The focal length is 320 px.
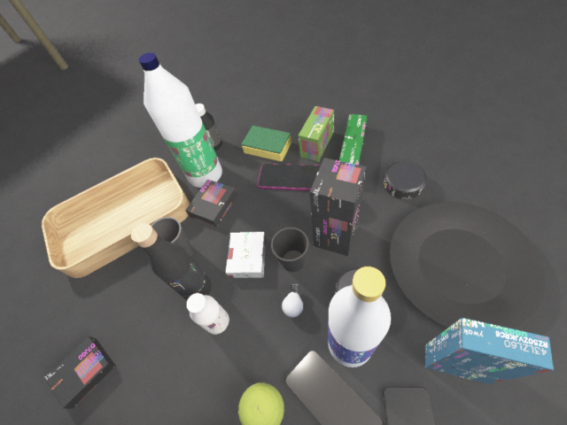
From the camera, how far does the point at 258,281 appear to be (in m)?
0.641

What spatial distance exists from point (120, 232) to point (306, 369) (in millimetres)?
505

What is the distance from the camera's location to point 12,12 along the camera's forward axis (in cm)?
147.3

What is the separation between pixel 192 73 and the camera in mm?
1054

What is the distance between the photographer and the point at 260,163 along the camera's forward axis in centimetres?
80.8

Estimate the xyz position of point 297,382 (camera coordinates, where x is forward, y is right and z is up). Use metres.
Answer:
(0.529, 0.023, -0.280)

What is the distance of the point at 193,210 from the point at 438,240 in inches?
20.40

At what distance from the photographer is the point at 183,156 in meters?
0.693

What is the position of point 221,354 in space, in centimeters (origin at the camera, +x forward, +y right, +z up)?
(57.4, -11.1, -25.3)

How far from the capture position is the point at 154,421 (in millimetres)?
531

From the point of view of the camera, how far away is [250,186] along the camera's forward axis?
772 millimetres

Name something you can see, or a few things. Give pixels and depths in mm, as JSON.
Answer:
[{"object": "box", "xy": [353, 139], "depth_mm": 765}, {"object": "cup", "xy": [291, 248], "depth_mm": 658}, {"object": "bulb", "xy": [292, 302], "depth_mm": 572}]

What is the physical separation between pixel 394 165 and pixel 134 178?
0.625m

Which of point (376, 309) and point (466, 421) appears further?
point (466, 421)

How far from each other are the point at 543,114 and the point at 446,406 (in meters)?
0.724

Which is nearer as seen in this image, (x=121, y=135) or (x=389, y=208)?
(x=389, y=208)

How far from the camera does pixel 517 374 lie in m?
0.412

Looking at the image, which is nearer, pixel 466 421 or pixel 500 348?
pixel 500 348
